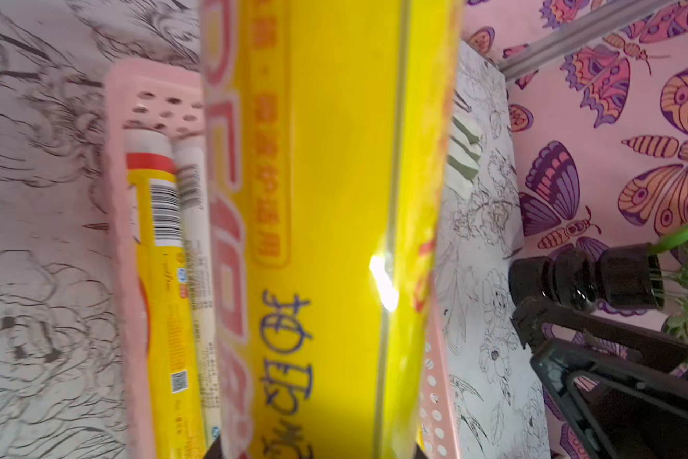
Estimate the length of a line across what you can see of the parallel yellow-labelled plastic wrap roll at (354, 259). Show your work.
Real size ≈ 3.7 cm
Edge pixels: (213, 259), (433, 259)
Size in the image = 433 - 213 = 220 px
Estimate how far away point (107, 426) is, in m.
0.220
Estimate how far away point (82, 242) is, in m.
0.226
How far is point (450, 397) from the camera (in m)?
0.319
